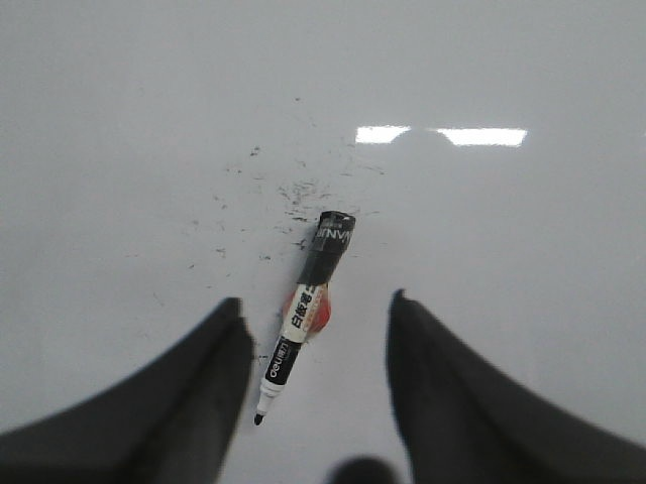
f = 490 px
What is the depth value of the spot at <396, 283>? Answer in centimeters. 31.8
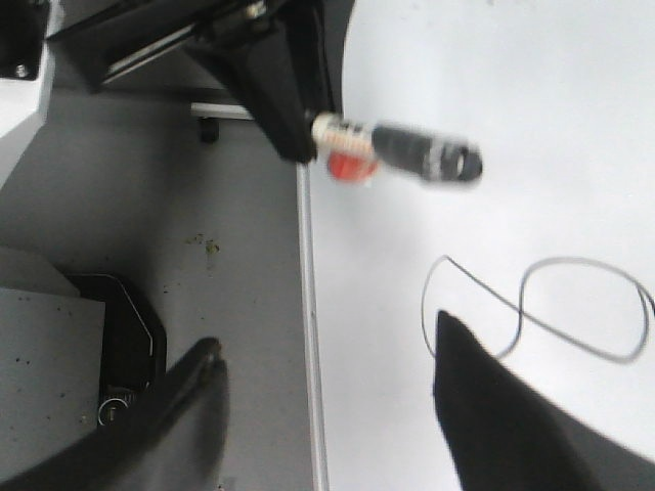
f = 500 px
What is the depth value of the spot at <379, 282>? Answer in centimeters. 43.0
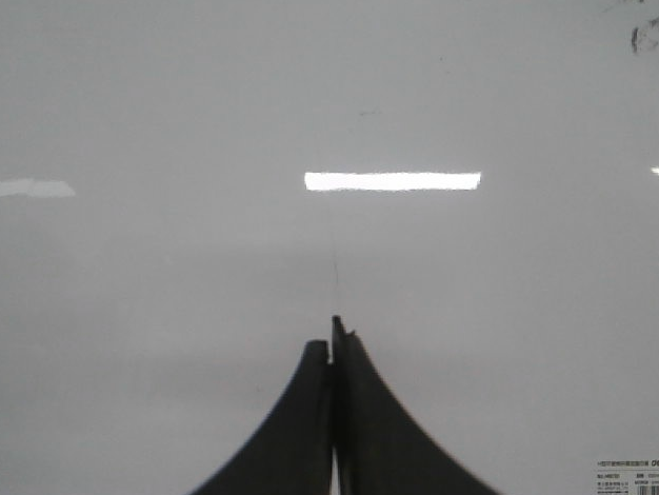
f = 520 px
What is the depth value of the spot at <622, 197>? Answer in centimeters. 29.6
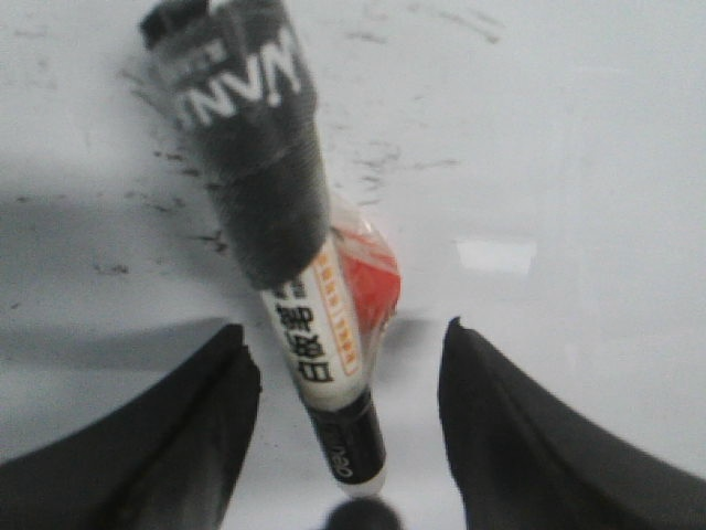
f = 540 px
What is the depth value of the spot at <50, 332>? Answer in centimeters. 12.9
